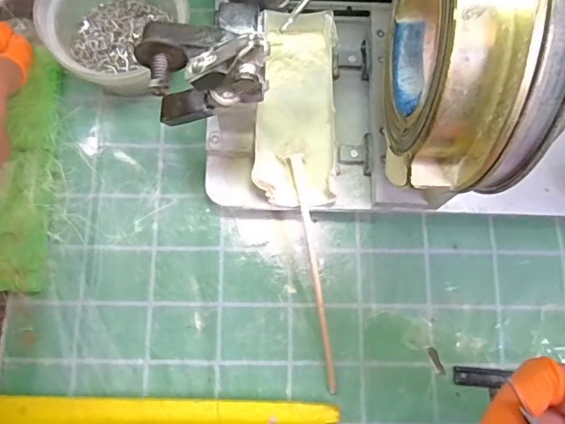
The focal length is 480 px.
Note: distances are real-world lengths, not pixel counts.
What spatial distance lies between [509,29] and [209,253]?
22.6cm

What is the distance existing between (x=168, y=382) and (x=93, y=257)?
0.10 metres

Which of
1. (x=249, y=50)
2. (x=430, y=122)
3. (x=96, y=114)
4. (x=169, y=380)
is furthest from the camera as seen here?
(x=96, y=114)

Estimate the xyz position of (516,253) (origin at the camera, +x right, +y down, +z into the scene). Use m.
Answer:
(0.165, 0.030, 0.343)

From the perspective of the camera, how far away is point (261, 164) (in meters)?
0.33

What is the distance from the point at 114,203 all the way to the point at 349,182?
0.545ft

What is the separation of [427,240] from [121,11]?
274 millimetres

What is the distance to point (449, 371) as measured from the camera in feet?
1.05

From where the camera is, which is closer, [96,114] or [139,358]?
[139,358]

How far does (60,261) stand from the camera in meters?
0.32

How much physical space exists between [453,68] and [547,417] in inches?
6.80

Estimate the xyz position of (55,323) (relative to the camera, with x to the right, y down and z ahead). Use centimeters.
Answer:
(-15.2, 7.4, 31.1)

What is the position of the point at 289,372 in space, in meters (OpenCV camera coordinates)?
(0.004, 0.107, 0.314)

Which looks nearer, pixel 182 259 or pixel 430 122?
pixel 430 122

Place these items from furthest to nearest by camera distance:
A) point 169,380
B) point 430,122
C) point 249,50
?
point 169,380
point 249,50
point 430,122

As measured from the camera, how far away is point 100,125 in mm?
352

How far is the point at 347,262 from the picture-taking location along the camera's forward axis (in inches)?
13.20

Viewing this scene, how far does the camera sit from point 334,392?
309mm

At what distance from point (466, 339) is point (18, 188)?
0.32m

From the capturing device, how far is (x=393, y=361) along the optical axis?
1.048 ft

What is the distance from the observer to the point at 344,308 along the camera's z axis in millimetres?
327

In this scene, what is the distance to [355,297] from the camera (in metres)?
0.33
